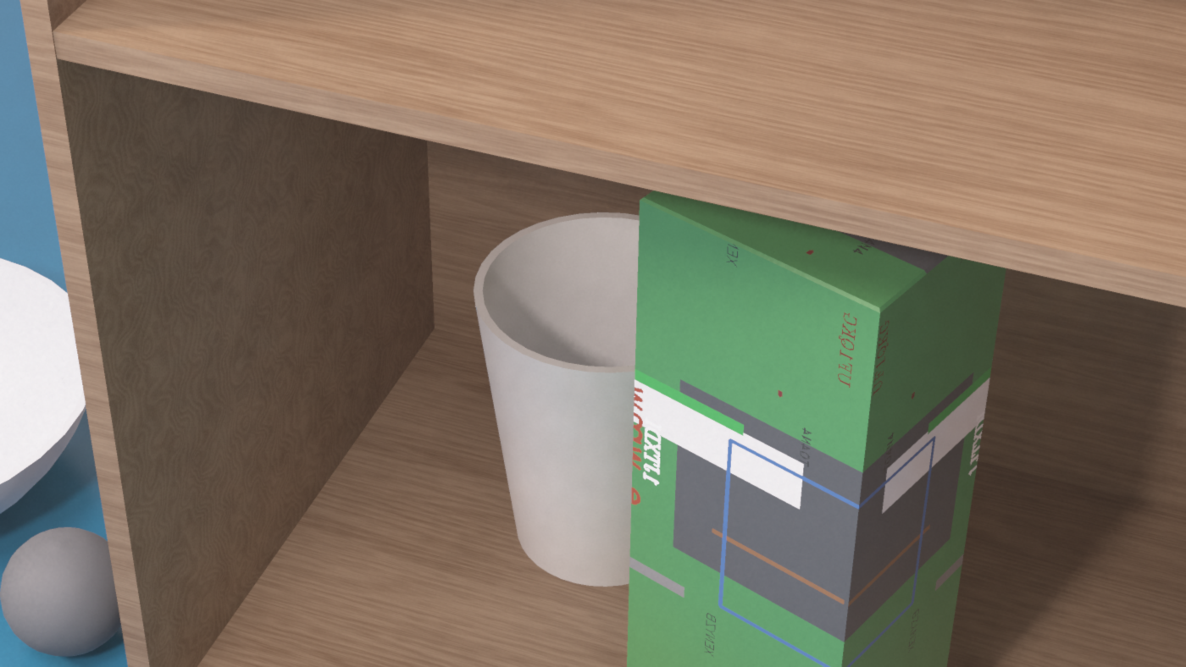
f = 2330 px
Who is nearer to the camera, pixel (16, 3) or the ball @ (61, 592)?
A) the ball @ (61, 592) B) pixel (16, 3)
A) the ball @ (61, 592)
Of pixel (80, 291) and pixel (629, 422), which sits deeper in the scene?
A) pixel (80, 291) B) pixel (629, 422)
B) pixel (629, 422)
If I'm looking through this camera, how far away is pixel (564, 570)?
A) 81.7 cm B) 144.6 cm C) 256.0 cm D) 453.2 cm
A) 81.7 cm
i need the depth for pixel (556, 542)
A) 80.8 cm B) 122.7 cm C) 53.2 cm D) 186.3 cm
A) 80.8 cm
